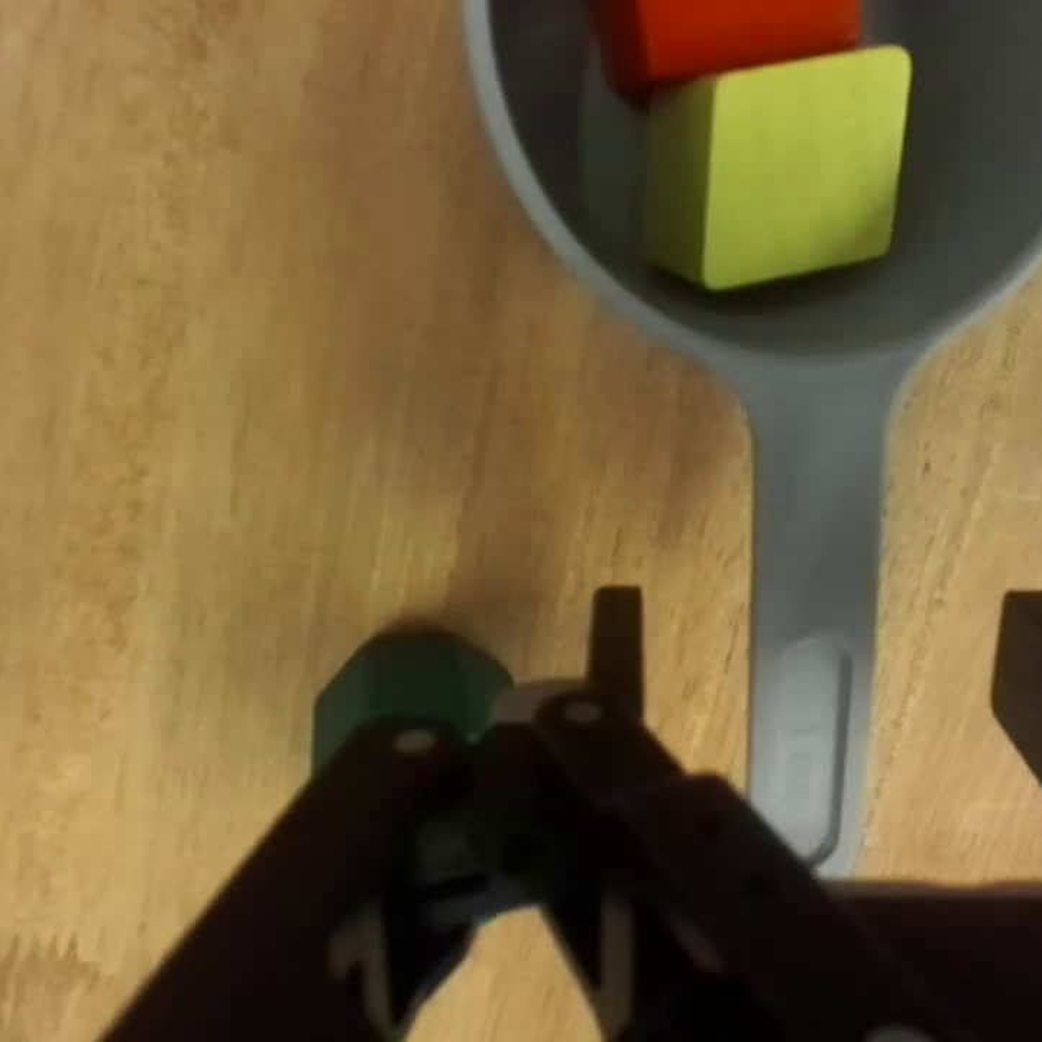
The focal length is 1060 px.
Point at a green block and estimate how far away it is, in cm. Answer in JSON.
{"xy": [774, 135], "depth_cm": 14.5}
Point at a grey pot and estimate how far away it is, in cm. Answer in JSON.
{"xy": [814, 342], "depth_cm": 14.1}
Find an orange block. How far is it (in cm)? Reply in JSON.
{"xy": [678, 41], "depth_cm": 14.7}
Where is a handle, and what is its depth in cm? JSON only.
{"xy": [819, 414], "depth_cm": 13.8}
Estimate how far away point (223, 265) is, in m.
0.171
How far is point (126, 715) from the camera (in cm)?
19.0
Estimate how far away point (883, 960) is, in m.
0.077
